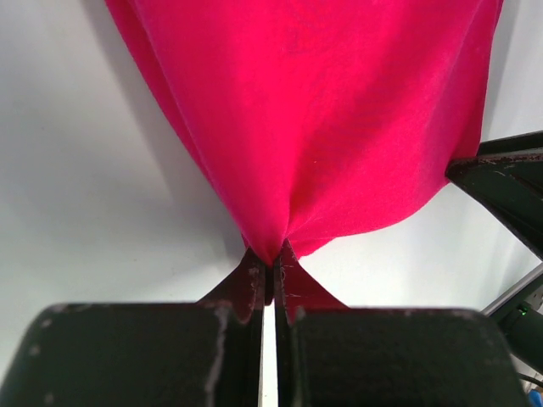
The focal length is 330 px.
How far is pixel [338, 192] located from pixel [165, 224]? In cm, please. 8 centimetres or so.
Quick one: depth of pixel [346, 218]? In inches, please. Around 7 inches.
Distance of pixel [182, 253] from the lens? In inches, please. Estimated at 5 inches.
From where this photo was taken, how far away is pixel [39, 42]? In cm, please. 9 centimetres or so.
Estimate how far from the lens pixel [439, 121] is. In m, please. Pixel [439, 121] sits about 0.18 metres away.
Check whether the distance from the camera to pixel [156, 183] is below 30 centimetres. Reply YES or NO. YES
